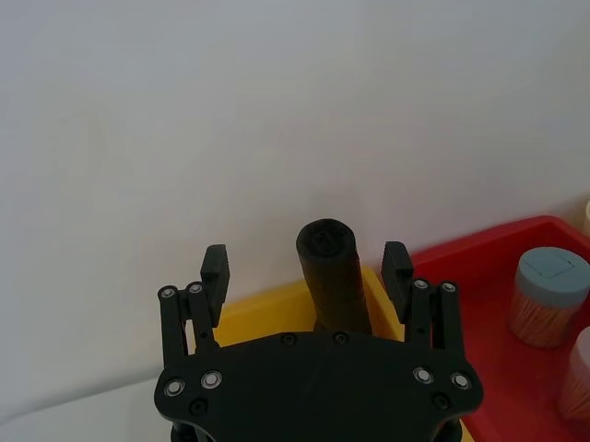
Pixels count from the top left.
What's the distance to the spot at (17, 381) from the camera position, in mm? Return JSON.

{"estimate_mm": 396}

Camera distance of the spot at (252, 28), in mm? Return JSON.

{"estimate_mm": 236}

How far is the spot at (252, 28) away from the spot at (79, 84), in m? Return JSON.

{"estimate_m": 0.123}

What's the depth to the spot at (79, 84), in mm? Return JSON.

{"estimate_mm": 243}

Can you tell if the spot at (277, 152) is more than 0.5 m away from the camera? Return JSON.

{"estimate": false}

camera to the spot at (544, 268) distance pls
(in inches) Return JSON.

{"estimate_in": 11.5}

